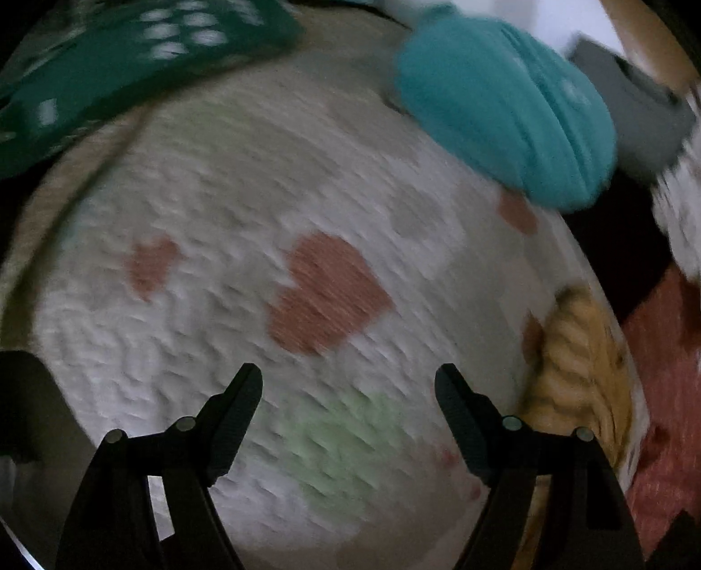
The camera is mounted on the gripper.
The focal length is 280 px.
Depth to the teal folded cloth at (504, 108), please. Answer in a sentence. The teal folded cloth at (504, 108) sits 23.8 cm from the camera.
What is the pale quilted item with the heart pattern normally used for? Covering a bed
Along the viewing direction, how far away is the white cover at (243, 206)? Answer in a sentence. The photo places the white cover at (243, 206) at a depth of 18.5 cm.
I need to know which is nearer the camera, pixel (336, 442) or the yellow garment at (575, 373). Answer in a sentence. Weighing pixel (336, 442) against the yellow garment at (575, 373) for camera distance, the nearer is pixel (336, 442).
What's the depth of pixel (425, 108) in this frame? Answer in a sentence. Pixel (425, 108) is at a depth of 27.6 cm.
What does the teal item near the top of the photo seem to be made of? Soft fabric
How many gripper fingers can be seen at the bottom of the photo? Two
